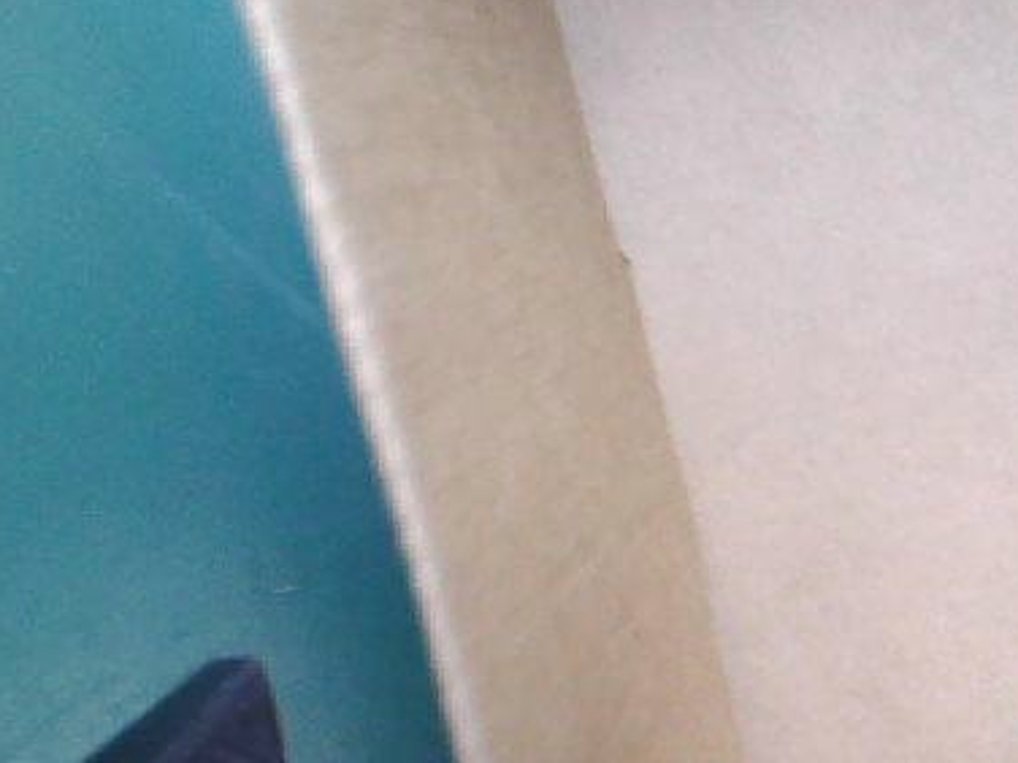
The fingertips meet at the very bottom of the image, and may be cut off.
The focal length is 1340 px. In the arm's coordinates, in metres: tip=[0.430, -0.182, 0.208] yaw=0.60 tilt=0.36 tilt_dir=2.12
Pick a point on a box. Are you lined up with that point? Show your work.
Box: at (902, 250)
Going straight down, the gripper lands at: (650, 558)
Offset right in the image ≈ 0.048 m
Offset up in the image ≈ 0.057 m
Image right, in the arm's axes = (cos(yaw), sin(yaw)) = (cos(0.60), sin(0.60)) = (0.825, 0.565)
Image up, in the arm's axes = (-sin(yaw), cos(yaw)) = (-0.565, 0.825)
Move = offset right × image right + offset up × image up = 0.048 × (0.825, 0.565) + 0.057 × (-0.565, 0.825) = (0.007, 0.074) m
Goal = tip + move = (0.430, -0.182) + (0.007, 0.074) = (0.437, -0.108) m
Length of the move = √(0.007² + 0.074²) = 0.074 m
Lined up (within 0.02 m)? 0.074 ≥ 0.02, so no
